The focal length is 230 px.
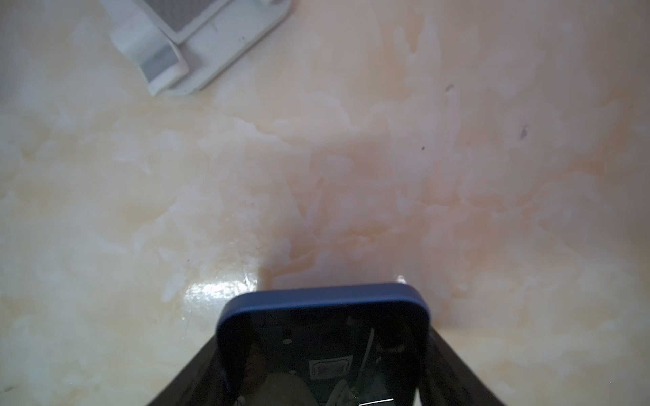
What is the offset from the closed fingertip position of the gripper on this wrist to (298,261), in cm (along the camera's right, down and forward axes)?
(-1.2, -2.4, 1.6)

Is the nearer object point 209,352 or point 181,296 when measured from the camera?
point 209,352

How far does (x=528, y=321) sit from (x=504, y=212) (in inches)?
2.18

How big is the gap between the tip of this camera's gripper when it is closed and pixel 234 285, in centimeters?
4.9

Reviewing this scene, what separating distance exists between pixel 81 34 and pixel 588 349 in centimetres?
27.9

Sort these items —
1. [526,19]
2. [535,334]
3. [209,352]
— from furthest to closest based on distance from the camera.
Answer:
[535,334] > [526,19] > [209,352]

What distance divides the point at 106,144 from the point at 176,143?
3.2 cm

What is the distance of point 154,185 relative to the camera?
0.11 m

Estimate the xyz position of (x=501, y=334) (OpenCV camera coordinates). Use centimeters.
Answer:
(9.2, 6.3, 11.7)

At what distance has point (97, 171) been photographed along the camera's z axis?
4.14 inches

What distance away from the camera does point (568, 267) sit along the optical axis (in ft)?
0.36

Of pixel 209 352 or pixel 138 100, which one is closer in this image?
pixel 209 352

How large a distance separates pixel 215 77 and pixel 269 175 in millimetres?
46

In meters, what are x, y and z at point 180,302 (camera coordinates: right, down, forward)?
(-0.071, 0.046, 0.113)

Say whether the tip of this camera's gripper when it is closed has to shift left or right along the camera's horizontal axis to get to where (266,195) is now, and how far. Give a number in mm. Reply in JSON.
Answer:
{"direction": "left", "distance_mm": 27}

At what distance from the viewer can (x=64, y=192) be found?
0.11 meters

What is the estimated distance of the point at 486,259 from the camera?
0.364ft

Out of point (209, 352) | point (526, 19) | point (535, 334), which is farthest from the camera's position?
point (535, 334)

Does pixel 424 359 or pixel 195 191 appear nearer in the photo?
pixel 424 359

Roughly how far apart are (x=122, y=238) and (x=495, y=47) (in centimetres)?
18.8

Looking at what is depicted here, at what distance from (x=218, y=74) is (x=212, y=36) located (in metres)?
0.01

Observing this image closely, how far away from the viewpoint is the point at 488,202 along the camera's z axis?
0.11m

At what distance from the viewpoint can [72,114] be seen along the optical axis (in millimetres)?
102

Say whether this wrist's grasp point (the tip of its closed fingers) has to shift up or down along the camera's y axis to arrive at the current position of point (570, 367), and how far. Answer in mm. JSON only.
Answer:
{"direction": "down", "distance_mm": 30}

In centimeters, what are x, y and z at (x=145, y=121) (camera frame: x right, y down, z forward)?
(-8.0, -3.5, 10.2)

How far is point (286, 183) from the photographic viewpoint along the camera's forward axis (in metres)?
0.11

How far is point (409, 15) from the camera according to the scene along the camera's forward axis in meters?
0.10
